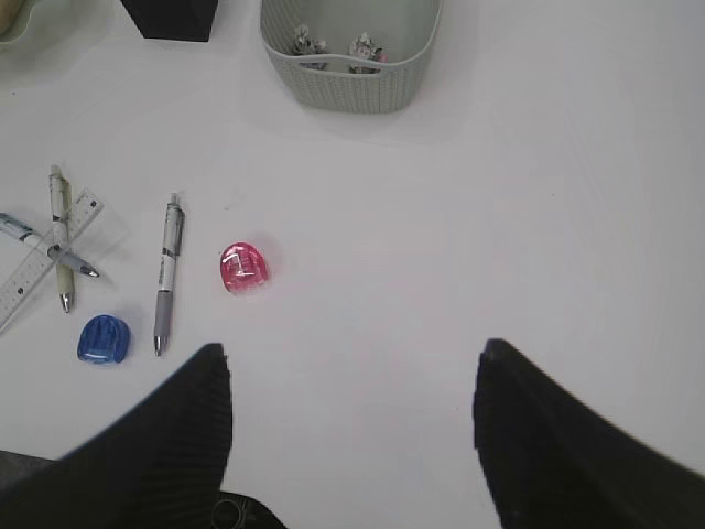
The range from the camera to the surface at (160, 79) is 56.1 cm.
The range from the camera to the surface at (316, 391) is 44.5 cm.
The camera is separated from the surface at (494, 486) by 10.8 cm.
